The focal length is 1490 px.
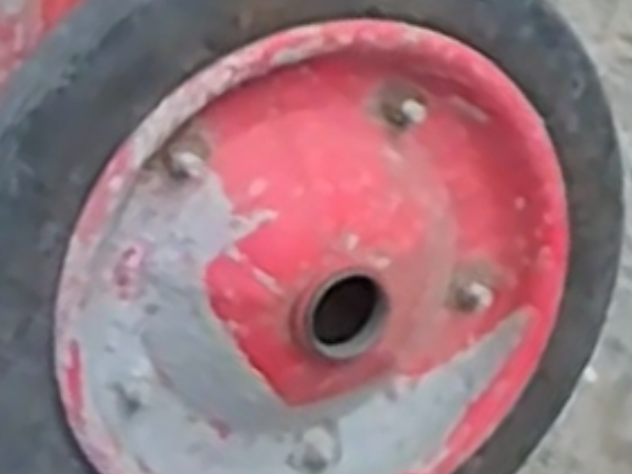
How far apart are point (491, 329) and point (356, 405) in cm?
6.8

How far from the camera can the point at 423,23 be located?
578 mm

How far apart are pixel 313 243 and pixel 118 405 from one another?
0.103 meters

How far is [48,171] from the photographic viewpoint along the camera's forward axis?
535mm

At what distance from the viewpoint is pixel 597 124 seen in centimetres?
63.9

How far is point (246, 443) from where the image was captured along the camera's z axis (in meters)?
0.640

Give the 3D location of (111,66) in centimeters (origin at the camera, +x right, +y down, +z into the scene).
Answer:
(-7.4, -6.2, 53.3)

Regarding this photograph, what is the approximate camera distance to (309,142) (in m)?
0.591

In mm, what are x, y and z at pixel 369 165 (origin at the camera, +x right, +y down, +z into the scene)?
(21, -29, 600)

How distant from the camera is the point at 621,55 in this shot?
2.523 ft

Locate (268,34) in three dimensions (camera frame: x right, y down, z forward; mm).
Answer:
(-18, -75, 551)

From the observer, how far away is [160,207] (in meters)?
0.580

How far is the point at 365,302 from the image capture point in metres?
0.599

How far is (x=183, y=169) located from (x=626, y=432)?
0.925 feet

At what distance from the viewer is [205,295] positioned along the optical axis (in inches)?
23.08
